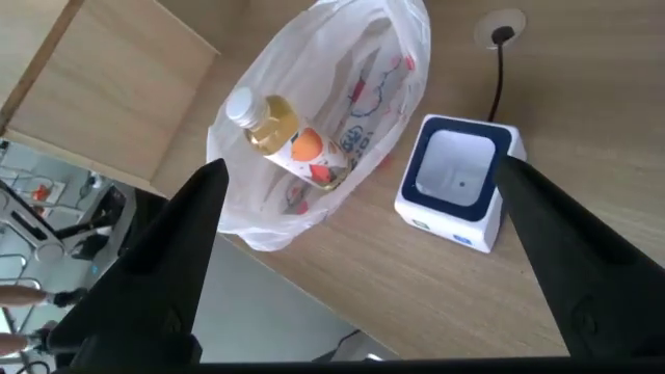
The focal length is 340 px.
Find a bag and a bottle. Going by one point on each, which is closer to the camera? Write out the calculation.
Bag: at (343, 61), depth ≈ 51.2 cm
Bottle: at (281, 134), depth ≈ 35.9 cm
Compare the depths: 35.9 < 51.2
Answer: bottle
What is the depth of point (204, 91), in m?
0.752
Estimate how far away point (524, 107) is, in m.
0.375
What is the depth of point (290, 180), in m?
0.501
